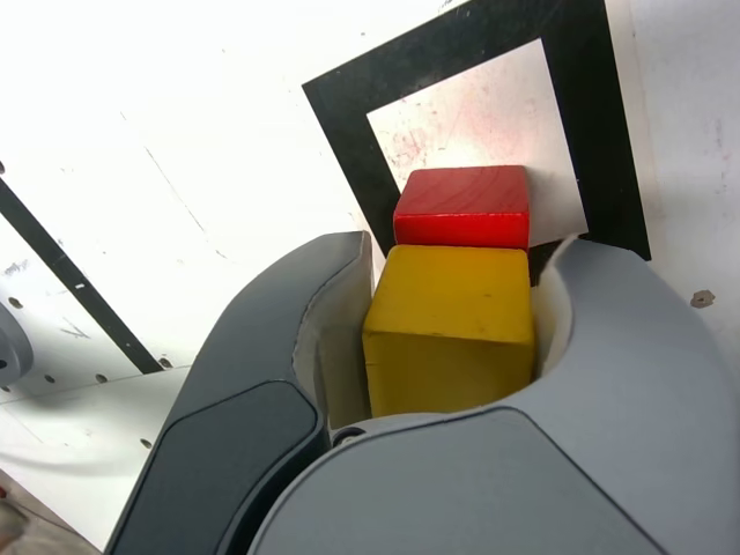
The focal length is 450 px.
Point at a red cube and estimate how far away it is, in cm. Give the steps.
Location: (464, 205)
Edges: (396, 207), (528, 207)
Size in pixels = 528 - 396 = 132 px
Actual size: about 4.0 cm
Depth = focal length * actual size / size in pixels = 450 * 4.0 / 132 = 13.6 cm
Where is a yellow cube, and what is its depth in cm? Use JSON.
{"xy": [451, 330], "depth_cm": 10.5}
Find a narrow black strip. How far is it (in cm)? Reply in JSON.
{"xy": [57, 266], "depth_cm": 25.1}
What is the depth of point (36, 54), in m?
0.182
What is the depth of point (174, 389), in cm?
28.7
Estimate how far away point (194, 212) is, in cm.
20.6
